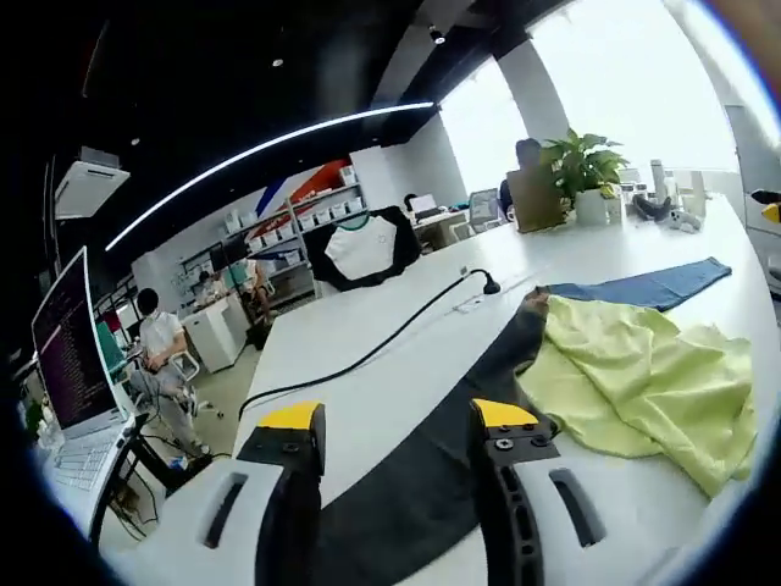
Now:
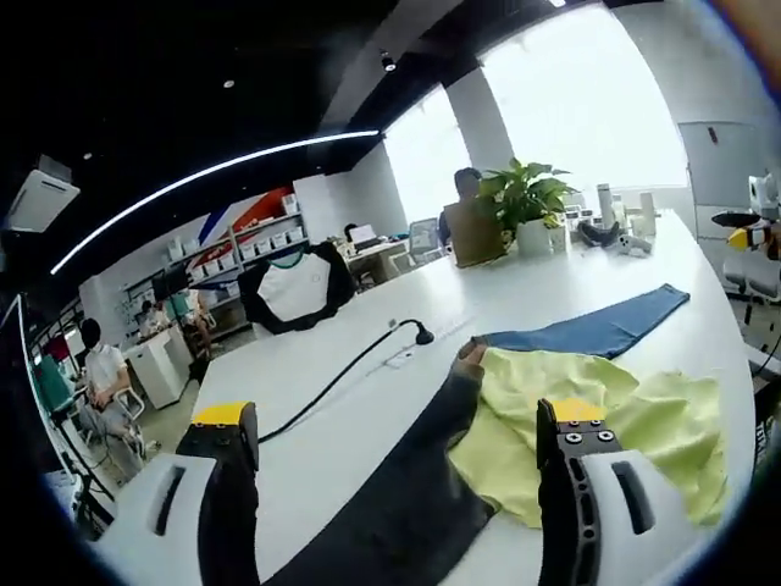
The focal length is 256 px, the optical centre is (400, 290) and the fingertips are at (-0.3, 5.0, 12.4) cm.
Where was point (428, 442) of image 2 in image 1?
[499, 368]
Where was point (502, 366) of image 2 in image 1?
[563, 310]
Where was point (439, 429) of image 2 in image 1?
[509, 357]
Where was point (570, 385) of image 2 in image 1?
[623, 327]
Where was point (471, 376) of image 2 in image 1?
[538, 312]
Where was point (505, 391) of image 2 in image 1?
[567, 329]
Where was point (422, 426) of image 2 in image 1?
[494, 354]
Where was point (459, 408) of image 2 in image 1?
[527, 340]
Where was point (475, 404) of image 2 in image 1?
[540, 339]
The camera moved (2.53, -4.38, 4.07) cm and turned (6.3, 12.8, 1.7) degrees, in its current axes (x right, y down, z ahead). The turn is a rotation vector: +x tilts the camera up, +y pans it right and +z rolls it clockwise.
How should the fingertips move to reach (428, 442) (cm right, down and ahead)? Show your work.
In image 1: (499, 368)
Lens distortion: too large to triangulate
Depth by eye ≈ 23.6 cm
Right of the camera ≈ 3.1 cm
Down from the camera ≈ 16.2 cm
From the fingertips = (right, down, depth) - fingertips = (3.1, 16.2, 23.6) - (-0.3, 5.0, 12.4) = (3.4, 11.2, 11.2) cm
Between the fingers? no
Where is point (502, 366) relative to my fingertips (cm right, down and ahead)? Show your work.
In image 1: (563, 310)
Lens distortion: too large to triangulate
Depth by eye ≈ 32.5 cm
Right of the camera ≈ 14.2 cm
Down from the camera ≈ 10.7 cm
From the fingertips = (right, down, depth) - fingertips = (14.2, 10.7, 32.5) - (-0.3, 5.0, 12.4) = (14.5, 5.7, 20.1) cm
Between the fingers? no
